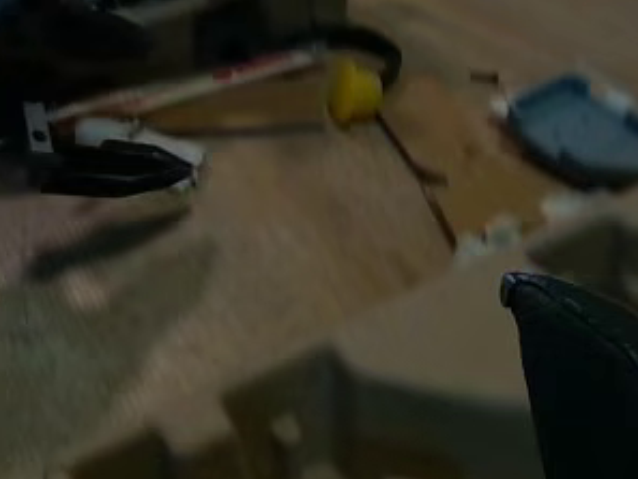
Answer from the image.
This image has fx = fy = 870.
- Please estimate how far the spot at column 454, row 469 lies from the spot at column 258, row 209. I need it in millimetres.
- approx. 169 mm
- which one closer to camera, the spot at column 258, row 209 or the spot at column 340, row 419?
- the spot at column 340, row 419
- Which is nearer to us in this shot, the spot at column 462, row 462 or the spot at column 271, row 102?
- the spot at column 462, row 462
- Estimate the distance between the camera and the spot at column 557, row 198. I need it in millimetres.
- approx. 384 mm
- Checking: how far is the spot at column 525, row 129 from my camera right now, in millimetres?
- approx. 407 mm
